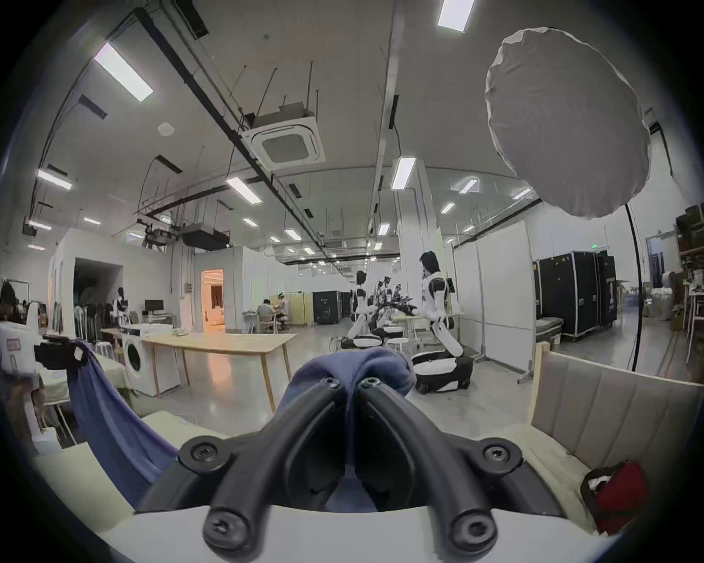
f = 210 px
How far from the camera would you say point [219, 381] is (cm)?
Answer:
It's 242.8 centimeters away.
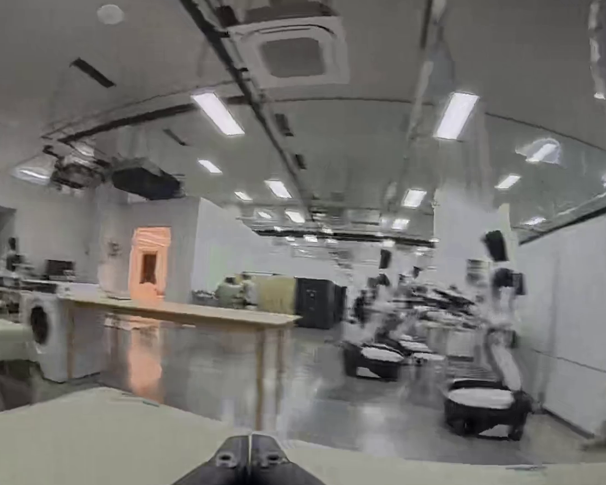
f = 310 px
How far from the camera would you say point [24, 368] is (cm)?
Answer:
It's 124.0 centimeters away.
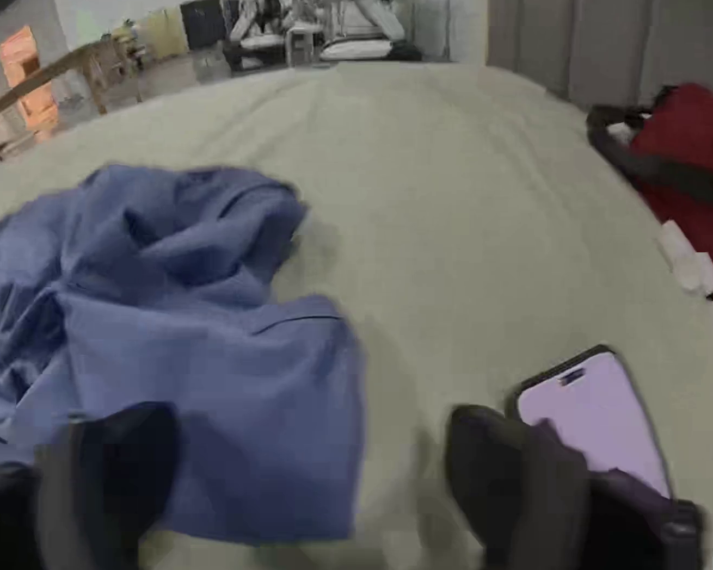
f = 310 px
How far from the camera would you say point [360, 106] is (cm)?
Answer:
It's 36.3 centimeters away.
